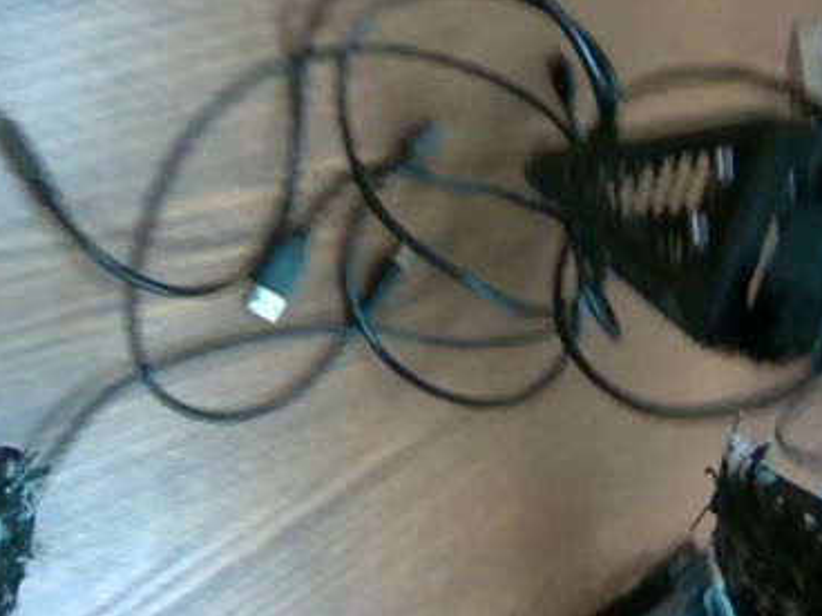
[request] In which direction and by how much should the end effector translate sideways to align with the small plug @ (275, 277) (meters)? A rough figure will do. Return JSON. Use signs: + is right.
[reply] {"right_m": -0.05}
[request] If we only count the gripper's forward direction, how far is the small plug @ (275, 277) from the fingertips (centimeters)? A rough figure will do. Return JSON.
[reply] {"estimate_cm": 24}
